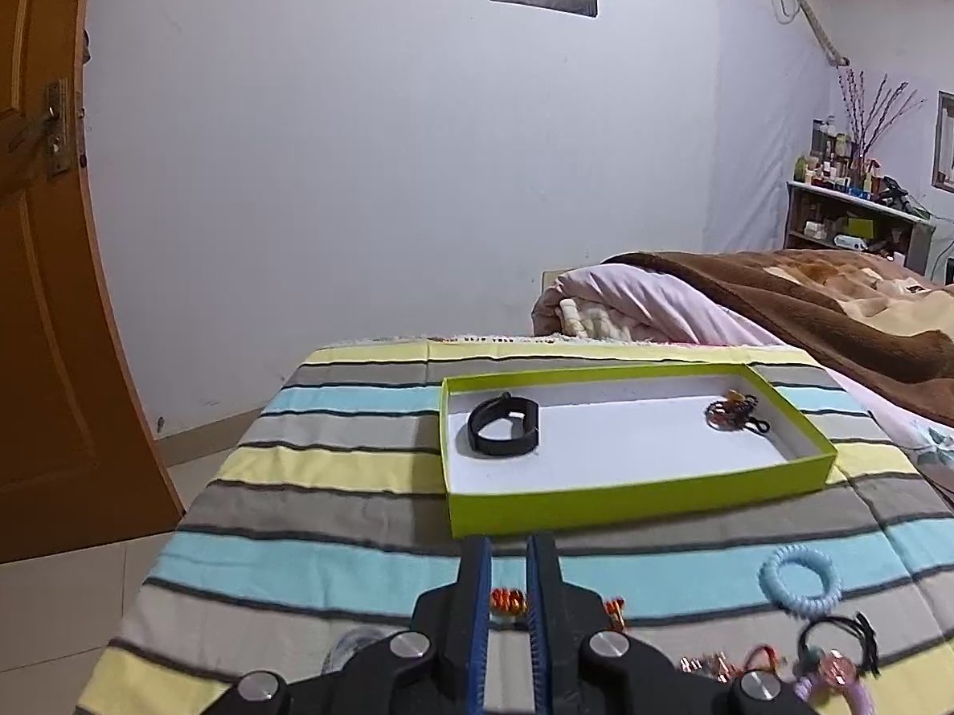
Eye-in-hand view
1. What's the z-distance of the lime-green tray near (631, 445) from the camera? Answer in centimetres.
36.7
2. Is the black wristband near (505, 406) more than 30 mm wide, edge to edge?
yes
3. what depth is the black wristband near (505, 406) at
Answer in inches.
15.5
